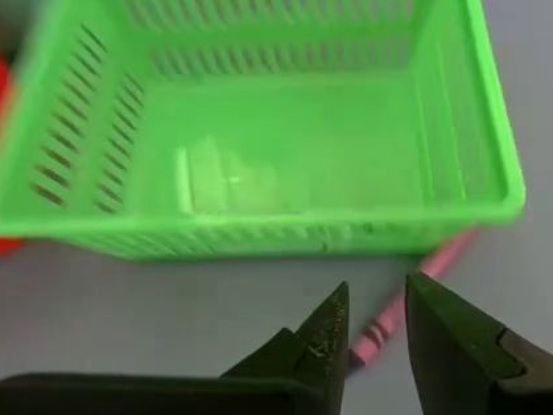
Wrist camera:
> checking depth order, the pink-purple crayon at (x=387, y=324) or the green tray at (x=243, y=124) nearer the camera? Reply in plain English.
Weighing the pink-purple crayon at (x=387, y=324) against the green tray at (x=243, y=124) for camera distance, the nearer is the pink-purple crayon.
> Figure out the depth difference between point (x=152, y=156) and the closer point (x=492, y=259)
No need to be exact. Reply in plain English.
The front-to-back separation from point (x=492, y=259) back to point (x=152, y=156) is 0.04 m.
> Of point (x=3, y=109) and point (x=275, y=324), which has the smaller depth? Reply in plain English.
In this photo, of point (x=3, y=109) and point (x=275, y=324), the one closer to the camera is point (x=275, y=324).
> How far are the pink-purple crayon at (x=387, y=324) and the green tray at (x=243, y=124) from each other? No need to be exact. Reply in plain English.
The distance of the pink-purple crayon at (x=387, y=324) from the green tray at (x=243, y=124) is about 0.11 m.
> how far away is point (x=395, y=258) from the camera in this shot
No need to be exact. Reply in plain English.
Point (x=395, y=258) sits 0.16 m from the camera.
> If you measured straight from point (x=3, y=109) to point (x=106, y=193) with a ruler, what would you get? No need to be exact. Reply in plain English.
Taking depth into account, point (x=3, y=109) and point (x=106, y=193) are 0.07 m apart.
